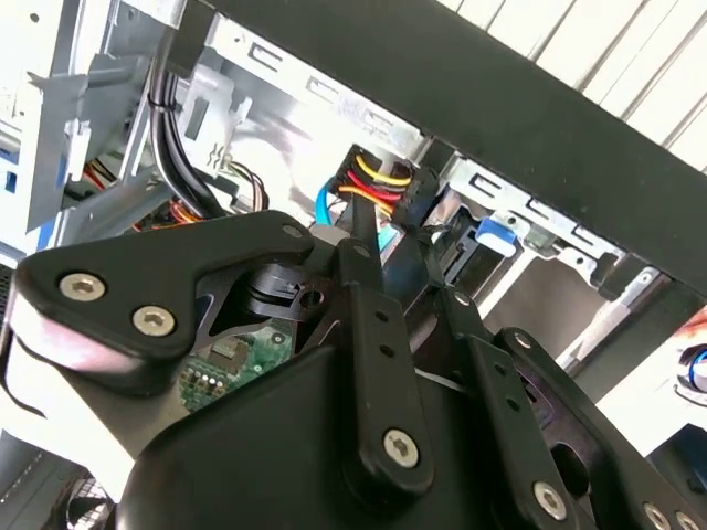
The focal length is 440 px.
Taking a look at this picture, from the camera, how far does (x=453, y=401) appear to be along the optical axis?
8.8 cm

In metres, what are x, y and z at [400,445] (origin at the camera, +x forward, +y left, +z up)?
(0.064, -0.007, -0.027)

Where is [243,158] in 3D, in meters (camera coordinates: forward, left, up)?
(0.337, 0.084, 0.081)

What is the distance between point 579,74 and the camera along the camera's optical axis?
29.8 centimetres

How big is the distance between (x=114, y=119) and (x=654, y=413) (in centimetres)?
53.1

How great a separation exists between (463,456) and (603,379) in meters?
0.151

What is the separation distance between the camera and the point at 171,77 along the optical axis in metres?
0.181

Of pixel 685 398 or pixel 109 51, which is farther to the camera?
pixel 685 398

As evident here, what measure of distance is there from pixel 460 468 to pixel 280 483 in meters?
0.032

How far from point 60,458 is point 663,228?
45.3 cm

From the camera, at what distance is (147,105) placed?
0.693 ft

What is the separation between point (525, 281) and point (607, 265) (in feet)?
0.400

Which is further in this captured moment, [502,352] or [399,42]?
[399,42]

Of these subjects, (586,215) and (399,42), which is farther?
(586,215)

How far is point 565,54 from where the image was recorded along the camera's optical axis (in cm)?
29.1

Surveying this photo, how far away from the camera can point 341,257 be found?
0.383 feet

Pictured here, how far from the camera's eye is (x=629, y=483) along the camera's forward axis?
0.081m

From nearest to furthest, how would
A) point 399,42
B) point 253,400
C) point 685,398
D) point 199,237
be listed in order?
point 253,400
point 199,237
point 399,42
point 685,398

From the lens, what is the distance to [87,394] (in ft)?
0.210

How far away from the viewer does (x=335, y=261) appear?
0.119m

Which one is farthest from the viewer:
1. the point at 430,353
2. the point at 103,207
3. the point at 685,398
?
the point at 685,398

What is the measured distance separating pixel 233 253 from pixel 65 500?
1.188 feet

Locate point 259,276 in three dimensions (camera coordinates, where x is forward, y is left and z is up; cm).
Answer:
(10.7, 2.3, -0.3)
